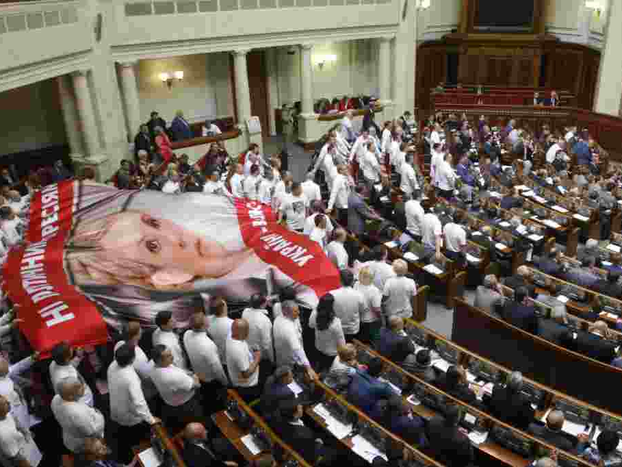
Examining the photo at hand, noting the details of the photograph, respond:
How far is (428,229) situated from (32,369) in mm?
6101

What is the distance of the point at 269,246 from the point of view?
730 centimetres

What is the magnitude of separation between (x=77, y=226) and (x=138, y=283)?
148 cm

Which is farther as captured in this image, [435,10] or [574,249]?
[435,10]

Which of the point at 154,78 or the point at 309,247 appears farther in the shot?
the point at 154,78

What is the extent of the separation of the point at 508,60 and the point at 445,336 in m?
16.0

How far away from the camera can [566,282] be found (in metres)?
8.19

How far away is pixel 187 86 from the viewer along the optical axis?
17469 millimetres

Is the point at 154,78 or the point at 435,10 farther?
the point at 435,10

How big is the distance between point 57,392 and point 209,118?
14.1 m

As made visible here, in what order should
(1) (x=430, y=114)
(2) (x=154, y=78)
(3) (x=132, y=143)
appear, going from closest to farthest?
(3) (x=132, y=143) → (2) (x=154, y=78) → (1) (x=430, y=114)

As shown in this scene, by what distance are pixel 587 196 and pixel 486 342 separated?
580 cm

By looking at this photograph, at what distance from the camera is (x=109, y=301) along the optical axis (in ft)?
19.8

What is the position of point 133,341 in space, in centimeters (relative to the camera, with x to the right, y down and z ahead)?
(-167, 102, 539)

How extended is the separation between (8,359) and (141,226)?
2.17 metres

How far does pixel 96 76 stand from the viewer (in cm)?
1289

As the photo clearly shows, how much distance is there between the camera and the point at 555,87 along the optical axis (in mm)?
21052

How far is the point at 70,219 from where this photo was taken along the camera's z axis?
743 centimetres

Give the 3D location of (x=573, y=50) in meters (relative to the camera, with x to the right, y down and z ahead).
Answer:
(9.06, -6.31, 19.91)

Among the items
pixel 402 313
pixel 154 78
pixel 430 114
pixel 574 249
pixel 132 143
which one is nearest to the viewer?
pixel 402 313

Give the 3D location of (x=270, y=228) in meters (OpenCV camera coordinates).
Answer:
(-0.55, -0.07, 7.85)

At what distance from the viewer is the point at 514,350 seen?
284 inches

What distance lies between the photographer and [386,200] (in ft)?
38.6
